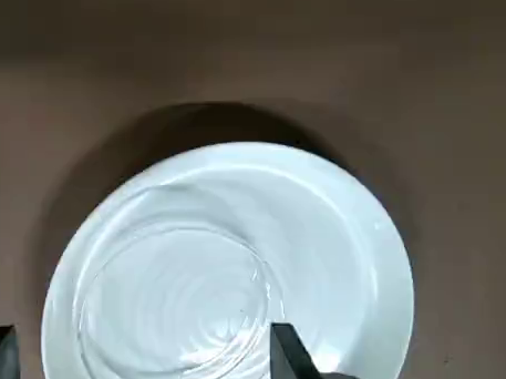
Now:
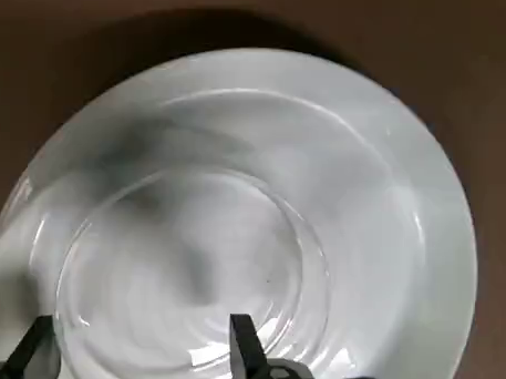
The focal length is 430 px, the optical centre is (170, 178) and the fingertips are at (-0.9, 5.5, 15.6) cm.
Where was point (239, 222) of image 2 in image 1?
[223, 266]
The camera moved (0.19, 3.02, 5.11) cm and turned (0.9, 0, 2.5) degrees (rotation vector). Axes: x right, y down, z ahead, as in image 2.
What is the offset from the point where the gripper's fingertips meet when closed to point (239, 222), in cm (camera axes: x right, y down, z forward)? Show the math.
Same point in image 1: (223, 266)
Lens distortion: small
Corrected for the turn = (223, 266) rotated by (-0.9, 0, -2.5) degrees = (227, 271)
Shift in y = 271 - 222 = 49 px
Pixels from centre = 271 - 178 = 93 px
Depth = (focal length × move down - pixels from centre × move ahead) / shift = (430 × 3.02 - 93 × 5.11) / 49 = (1298.6 - 475.23) / 49 = 823.37 / 49 = 16.8 cm
Right of the camera = (x - centre x) × depth / focal length = (239 - 170) × 16.8 / 430 = 2.7 cm
Down from the camera = (y - centre y) × depth / focal length = (222 - 178) × 16.8 / 430 = 1.7 cm
Offset = (right, down, depth) - fingertips = (2.7, 1.7, 16.8) - (-0.9, 5.5, 15.6) = (3.6, -3.8, 1.2) cm
Between the fingers? no
